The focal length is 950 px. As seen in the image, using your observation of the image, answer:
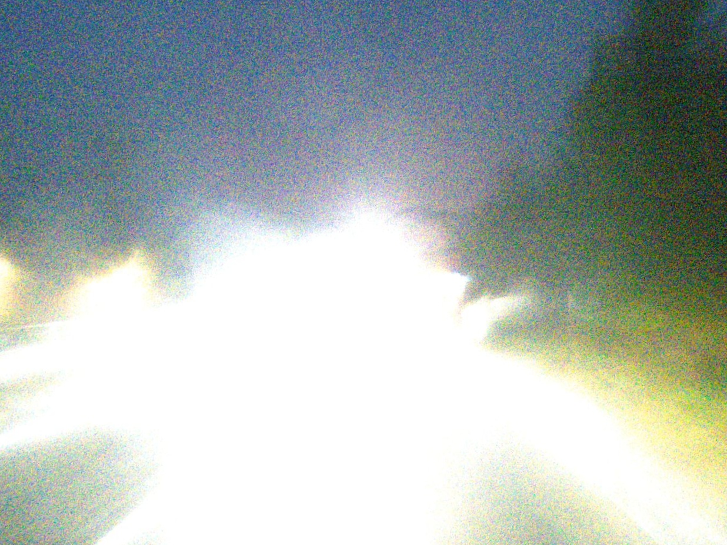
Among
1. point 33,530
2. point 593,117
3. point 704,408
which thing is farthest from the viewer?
point 593,117

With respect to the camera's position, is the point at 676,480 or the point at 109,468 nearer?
the point at 676,480

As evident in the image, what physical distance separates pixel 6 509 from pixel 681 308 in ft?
48.7

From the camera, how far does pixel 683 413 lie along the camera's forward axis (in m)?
8.80

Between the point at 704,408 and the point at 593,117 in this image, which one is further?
the point at 593,117

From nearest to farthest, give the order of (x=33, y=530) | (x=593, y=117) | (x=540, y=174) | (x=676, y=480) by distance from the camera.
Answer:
(x=33, y=530) → (x=676, y=480) → (x=593, y=117) → (x=540, y=174)

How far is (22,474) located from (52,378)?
8.43 meters

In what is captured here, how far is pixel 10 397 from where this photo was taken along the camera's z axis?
14.4 m

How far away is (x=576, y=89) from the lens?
2163cm

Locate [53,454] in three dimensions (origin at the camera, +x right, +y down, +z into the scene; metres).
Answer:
(-2.96, 1.67, 9.26)

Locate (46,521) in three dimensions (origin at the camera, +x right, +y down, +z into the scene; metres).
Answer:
(-2.10, 1.57, 6.41)

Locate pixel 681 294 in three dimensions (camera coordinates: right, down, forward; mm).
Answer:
(6248, 412, 18305)

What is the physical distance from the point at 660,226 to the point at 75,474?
14.3m

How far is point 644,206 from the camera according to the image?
19.4m

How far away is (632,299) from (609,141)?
387cm

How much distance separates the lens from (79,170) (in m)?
27.4

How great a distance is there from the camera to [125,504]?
688 cm

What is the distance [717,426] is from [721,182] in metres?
7.50

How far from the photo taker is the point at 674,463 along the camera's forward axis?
7450 mm

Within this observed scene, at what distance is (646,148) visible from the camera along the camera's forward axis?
18992mm

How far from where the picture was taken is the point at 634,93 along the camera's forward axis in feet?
60.3

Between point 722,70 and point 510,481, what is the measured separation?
1140cm

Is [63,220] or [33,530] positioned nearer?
[33,530]
